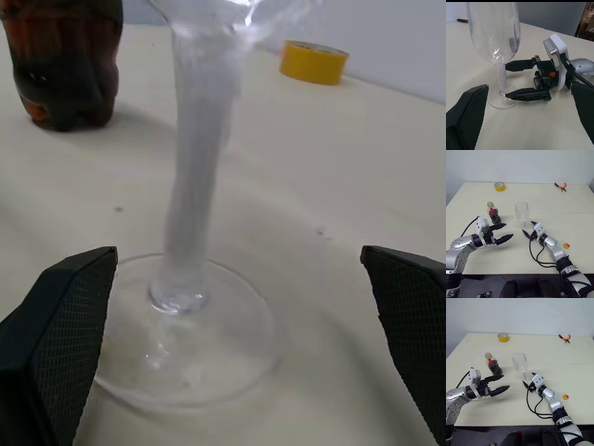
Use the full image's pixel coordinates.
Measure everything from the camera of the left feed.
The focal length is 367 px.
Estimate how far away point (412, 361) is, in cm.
7.8
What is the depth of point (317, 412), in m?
0.107
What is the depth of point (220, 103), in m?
0.075
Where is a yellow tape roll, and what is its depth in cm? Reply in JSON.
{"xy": [313, 61], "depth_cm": 46.7}
